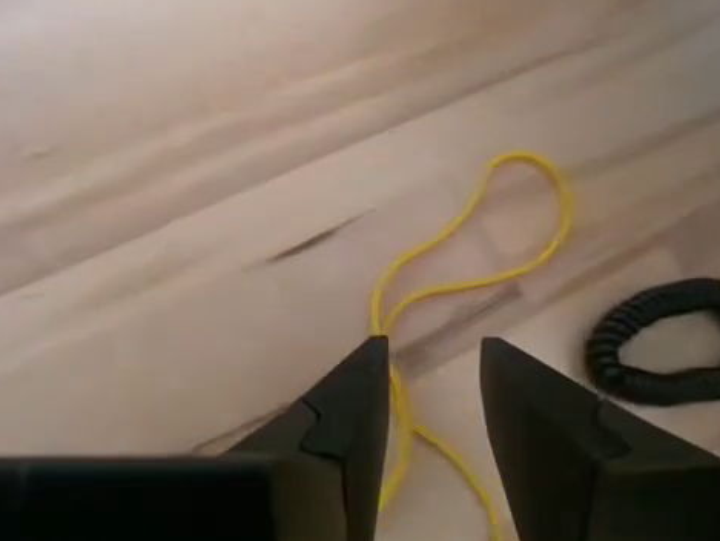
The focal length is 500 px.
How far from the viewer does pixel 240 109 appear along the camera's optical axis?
0.150 m

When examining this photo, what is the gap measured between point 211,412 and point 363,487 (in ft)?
0.224

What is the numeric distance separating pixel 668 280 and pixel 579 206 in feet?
0.118

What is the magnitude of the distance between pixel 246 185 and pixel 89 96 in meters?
0.051

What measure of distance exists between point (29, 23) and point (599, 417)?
0.179m

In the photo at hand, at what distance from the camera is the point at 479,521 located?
0.126 meters

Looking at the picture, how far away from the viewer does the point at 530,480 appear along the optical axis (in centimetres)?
7.5

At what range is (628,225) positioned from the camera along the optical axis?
0.152 metres

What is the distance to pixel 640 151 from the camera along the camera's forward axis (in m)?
0.160

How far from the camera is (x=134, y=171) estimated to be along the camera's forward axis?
0.142 metres

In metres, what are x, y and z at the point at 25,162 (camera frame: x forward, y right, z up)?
(0.139, -0.090, 0.029)

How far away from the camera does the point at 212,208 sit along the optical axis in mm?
141

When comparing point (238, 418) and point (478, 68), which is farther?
point (478, 68)

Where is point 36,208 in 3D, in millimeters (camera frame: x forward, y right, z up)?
(136, -85, 16)

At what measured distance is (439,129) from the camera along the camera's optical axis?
0.506 feet

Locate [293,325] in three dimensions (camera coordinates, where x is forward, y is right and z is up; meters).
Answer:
(0.135, -0.017, -0.015)

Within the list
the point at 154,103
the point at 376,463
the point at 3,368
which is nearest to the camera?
the point at 376,463

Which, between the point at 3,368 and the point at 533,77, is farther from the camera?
the point at 533,77

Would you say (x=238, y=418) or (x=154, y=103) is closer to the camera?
(x=238, y=418)

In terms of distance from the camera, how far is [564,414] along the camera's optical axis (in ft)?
0.218

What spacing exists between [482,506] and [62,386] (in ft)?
0.361

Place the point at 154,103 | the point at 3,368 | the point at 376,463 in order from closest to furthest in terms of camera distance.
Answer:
1. the point at 376,463
2. the point at 3,368
3. the point at 154,103

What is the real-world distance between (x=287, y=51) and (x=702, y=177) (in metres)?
0.142
